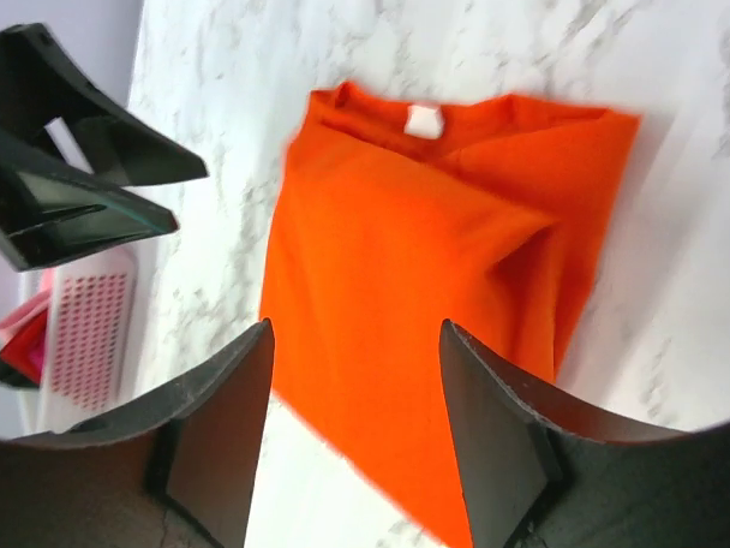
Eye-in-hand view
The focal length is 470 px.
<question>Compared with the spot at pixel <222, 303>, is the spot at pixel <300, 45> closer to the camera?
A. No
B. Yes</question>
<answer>B</answer>
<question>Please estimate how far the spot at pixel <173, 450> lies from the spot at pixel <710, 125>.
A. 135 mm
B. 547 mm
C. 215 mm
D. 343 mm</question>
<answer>C</answer>
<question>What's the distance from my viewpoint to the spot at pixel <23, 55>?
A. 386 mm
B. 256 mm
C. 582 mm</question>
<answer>B</answer>
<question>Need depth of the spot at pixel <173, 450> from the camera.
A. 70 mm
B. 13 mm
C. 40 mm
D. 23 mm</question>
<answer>A</answer>
